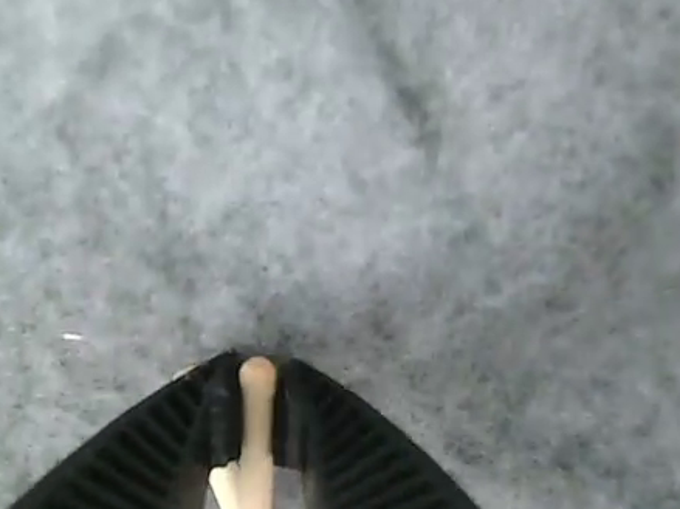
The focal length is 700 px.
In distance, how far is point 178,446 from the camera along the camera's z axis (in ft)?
0.340

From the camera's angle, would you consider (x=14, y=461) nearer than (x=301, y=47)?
No

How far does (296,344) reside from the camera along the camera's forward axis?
125 mm

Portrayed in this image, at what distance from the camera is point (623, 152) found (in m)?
0.116

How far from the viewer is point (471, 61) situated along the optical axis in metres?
0.109

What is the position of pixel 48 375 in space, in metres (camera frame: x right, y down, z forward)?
(-0.054, 0.023, 0.127)

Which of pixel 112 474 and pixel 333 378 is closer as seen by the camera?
pixel 112 474

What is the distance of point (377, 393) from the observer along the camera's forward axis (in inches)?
5.20

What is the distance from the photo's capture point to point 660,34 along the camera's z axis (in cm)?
10.9

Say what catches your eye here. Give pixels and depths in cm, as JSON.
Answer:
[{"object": "single chopstick", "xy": [254, 483], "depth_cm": 12.6}]

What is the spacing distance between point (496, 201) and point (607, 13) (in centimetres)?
3.2

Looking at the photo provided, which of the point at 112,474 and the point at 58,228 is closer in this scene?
the point at 112,474

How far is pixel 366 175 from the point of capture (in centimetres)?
11.5

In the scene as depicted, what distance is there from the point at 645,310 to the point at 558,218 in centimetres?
2.5

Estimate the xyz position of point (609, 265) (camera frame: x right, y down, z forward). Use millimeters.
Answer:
(46, 2, 124)

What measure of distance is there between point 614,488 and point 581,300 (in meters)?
0.044

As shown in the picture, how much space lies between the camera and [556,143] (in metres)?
0.115
